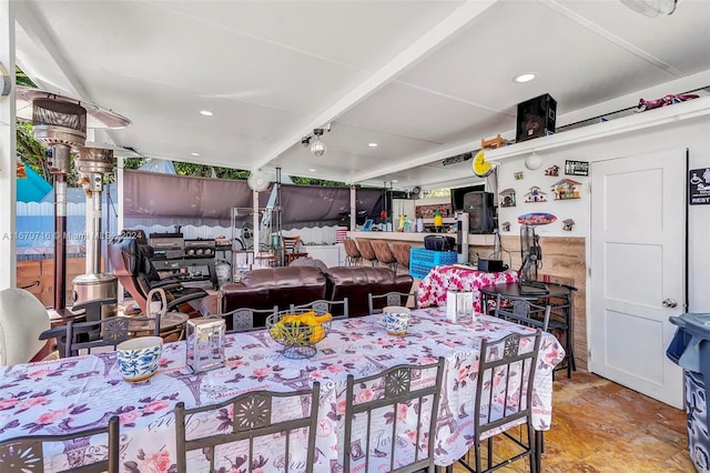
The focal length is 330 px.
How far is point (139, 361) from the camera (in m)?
1.160
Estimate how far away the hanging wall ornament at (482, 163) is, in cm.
397.3
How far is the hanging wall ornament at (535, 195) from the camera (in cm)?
349.0
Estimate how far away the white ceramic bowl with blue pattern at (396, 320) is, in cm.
173.4
